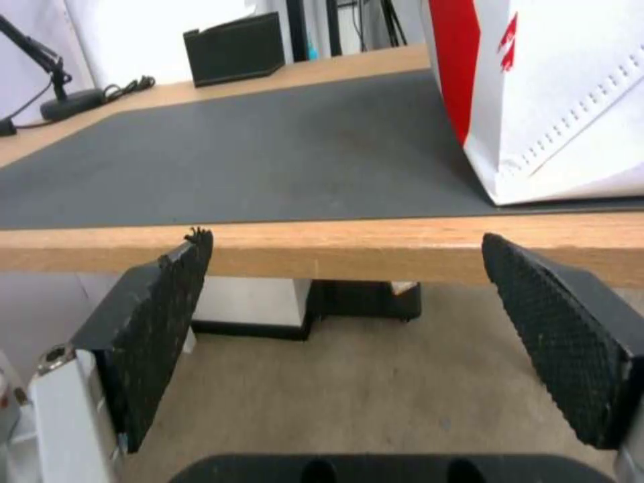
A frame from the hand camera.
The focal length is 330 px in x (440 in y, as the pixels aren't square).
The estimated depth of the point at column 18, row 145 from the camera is 66.4 centimetres.
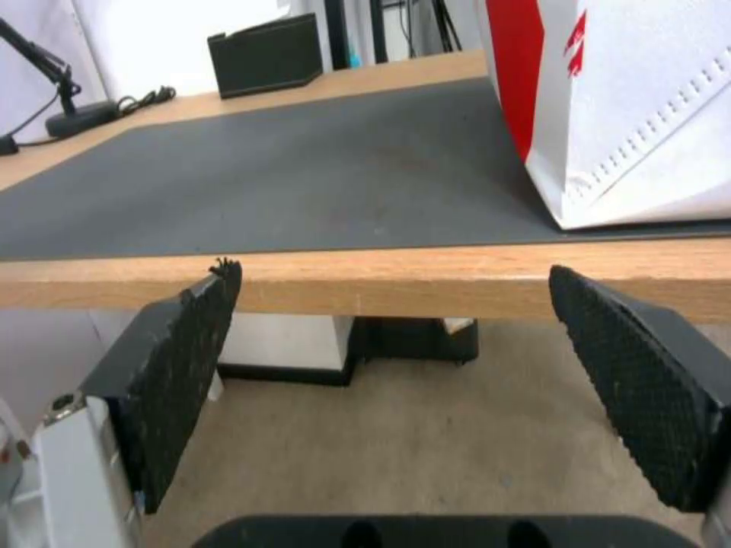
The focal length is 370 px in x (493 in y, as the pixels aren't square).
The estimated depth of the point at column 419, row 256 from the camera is 24.4 centimetres.
